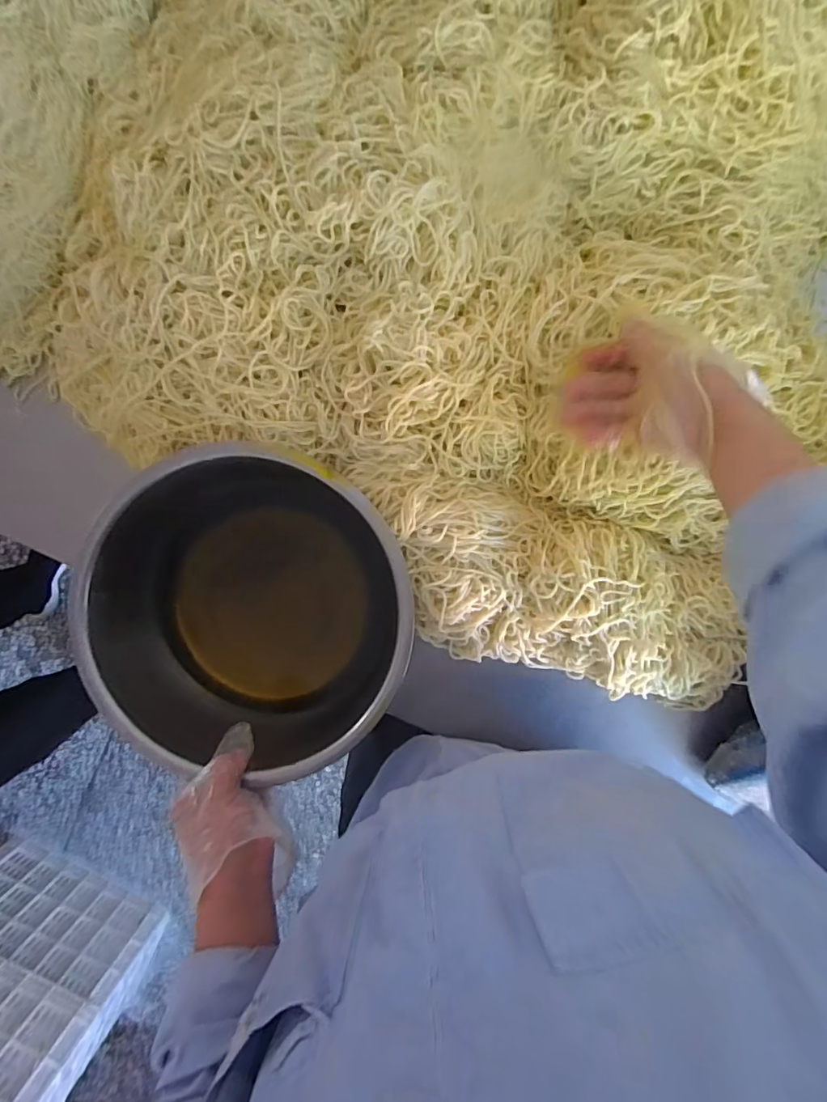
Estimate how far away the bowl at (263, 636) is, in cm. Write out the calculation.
Edge pixels: (68, 616), (415, 616)
Physical span ≈ 32.7 cm
Apparent span = 415 − 68 = 347 px
Focal length ≈ 500 px
Distance from the camera = focal length × physical span / apparent span = 500 × 32.7 / 347 = 47.1 cm
